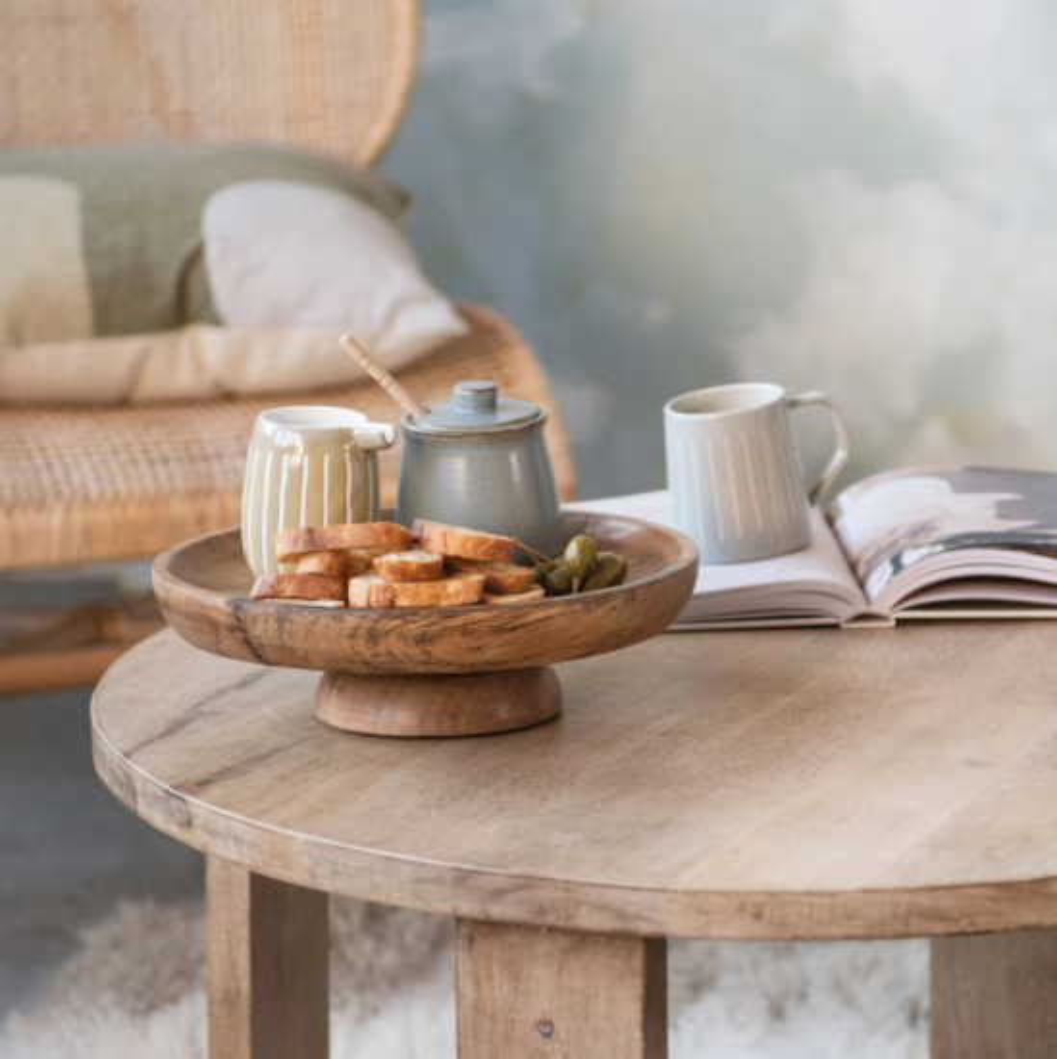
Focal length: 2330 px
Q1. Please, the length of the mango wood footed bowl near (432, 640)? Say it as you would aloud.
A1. twenty-six centimetres

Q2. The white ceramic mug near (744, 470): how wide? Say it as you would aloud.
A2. twelve centimetres

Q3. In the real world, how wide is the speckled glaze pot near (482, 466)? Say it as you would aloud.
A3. eight centimetres

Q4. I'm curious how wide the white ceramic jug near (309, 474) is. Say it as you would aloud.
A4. eight centimetres

